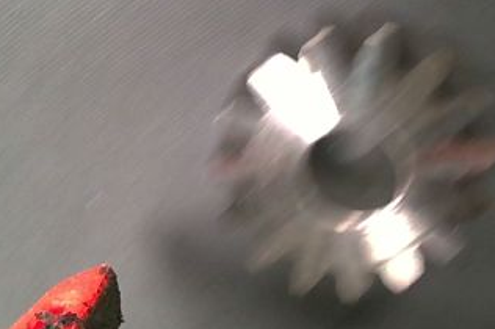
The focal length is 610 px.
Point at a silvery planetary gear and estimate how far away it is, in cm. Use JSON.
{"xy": [351, 162], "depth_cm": 11.2}
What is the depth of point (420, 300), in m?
0.12
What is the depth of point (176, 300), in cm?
12.9
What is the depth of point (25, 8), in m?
0.11
